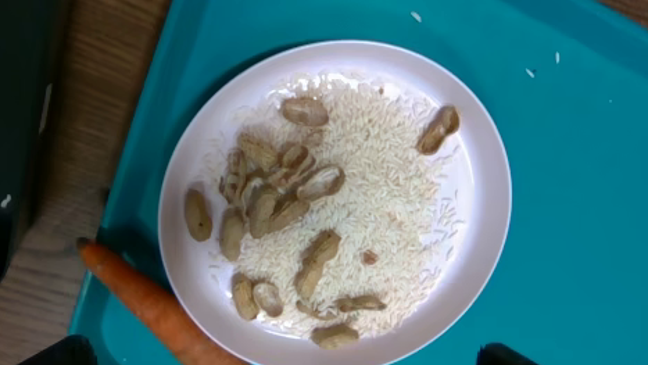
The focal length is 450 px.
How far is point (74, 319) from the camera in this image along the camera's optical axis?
0.23 meters

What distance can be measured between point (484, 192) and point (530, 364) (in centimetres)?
18.3

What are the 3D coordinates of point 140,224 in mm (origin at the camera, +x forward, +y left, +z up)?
(231, 97, -22)

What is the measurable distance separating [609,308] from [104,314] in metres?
0.32

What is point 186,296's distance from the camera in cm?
22.9

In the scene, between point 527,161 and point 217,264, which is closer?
point 217,264

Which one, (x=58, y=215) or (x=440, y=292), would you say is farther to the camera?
(x=440, y=292)

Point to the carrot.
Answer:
(163, 324)

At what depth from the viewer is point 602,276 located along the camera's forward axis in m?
0.30

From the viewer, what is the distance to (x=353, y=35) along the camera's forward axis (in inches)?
9.00

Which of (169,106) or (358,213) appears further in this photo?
(358,213)

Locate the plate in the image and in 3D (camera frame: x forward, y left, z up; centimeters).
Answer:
(493,207), at (25.5, -9.2, -1.4)

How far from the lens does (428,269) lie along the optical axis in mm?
268

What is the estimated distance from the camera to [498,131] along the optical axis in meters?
0.26

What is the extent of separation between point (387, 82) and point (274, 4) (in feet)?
0.22

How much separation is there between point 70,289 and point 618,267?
0.34 meters

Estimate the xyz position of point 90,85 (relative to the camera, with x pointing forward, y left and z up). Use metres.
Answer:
(0.213, 0.114, 0.048)

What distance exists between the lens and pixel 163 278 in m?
0.24

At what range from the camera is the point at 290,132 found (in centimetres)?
22.7
